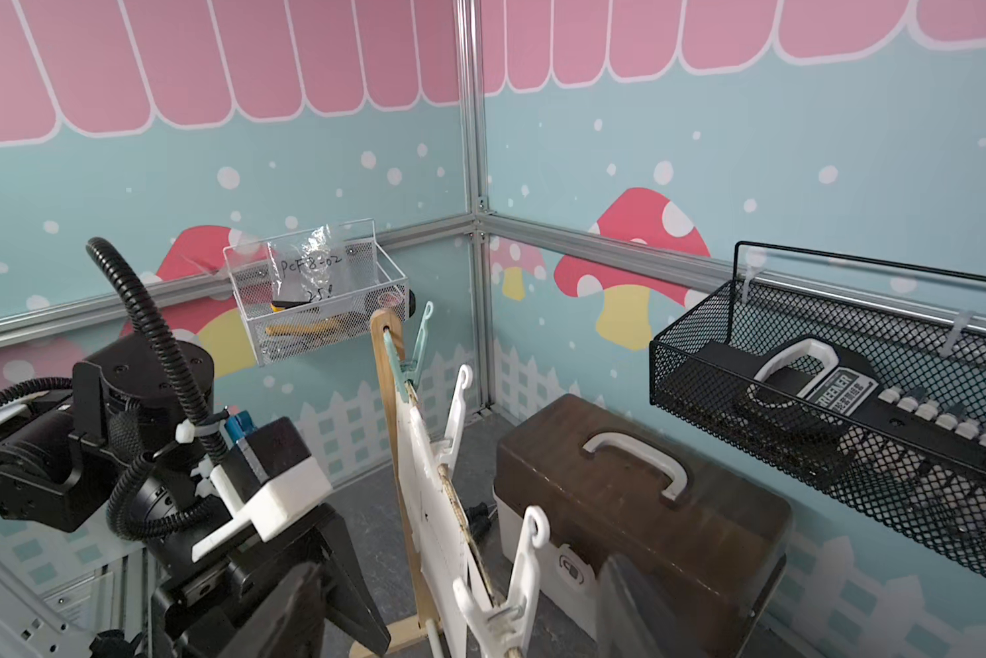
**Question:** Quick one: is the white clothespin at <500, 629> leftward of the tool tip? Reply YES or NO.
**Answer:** NO

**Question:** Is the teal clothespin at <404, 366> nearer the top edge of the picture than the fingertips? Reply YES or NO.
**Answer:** YES.

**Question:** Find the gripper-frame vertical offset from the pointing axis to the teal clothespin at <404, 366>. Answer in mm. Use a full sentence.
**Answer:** The TCP, moving up or down in the gripper frame to center on the teal clothespin at <404, 366>, needs to go 78 millimeters down.

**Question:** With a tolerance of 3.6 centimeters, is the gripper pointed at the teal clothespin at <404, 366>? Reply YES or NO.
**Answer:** NO

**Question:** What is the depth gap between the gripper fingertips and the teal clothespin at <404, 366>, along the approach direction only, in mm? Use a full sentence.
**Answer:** The forward distance from the fingertips along the gripper's pointing direction to the teal clothespin at <404, 366> is 236 millimeters.

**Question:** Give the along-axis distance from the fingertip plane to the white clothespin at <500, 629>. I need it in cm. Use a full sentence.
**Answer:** In the pointing direction, the distance still to close between the jaws and the white clothespin at <500, 629> is 4.9 centimeters.

